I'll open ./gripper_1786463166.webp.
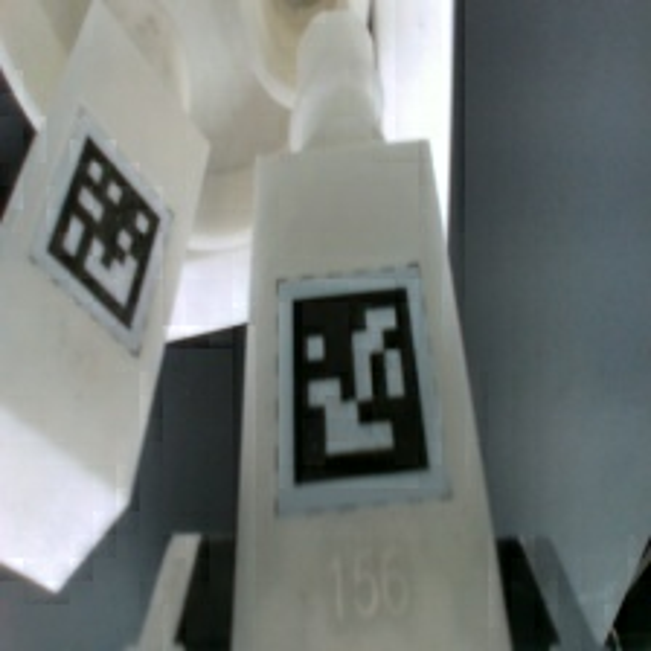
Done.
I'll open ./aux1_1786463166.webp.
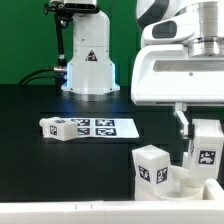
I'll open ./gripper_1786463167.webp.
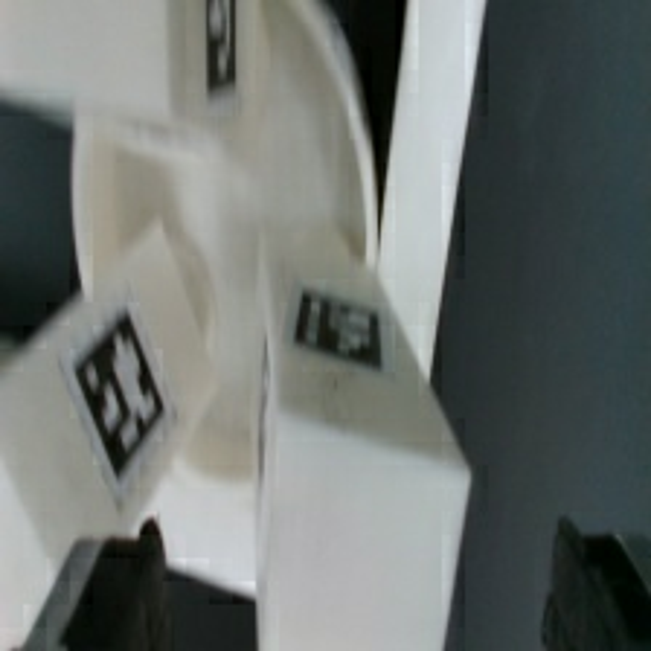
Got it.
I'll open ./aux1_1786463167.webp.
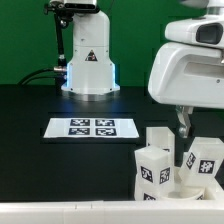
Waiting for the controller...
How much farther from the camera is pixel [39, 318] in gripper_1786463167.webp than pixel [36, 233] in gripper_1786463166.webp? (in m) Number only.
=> 0.10
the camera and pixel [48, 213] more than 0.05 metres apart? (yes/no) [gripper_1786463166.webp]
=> yes
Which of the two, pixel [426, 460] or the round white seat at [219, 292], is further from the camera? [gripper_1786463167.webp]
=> round white seat at [219, 292]
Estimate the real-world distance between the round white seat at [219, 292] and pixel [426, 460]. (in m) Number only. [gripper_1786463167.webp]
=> 0.11
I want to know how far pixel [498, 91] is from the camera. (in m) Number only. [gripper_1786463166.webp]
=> 0.16
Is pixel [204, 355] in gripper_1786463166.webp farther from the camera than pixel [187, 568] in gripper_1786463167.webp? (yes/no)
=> yes
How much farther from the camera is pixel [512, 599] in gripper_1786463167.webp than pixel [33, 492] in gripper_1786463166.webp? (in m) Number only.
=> 0.10
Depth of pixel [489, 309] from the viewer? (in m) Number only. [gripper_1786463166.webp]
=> 0.21
